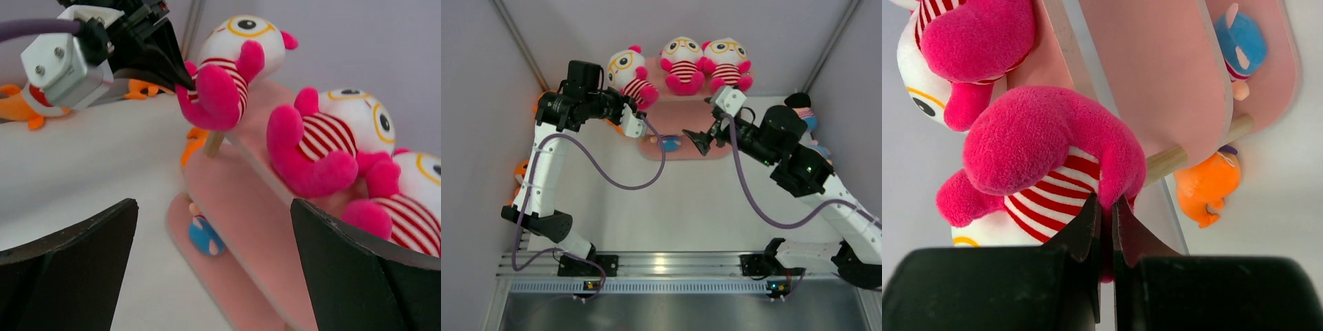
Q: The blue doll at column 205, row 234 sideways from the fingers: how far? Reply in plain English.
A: Seen from the wrist camera, the blue doll at column 205, row 234 is offset from the fingertips by 1.0 inches to the left.
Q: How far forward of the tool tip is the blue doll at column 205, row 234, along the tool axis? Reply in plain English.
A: The approach depth from the fingertips to the blue doll at column 205, row 234 is about 6.4 inches.
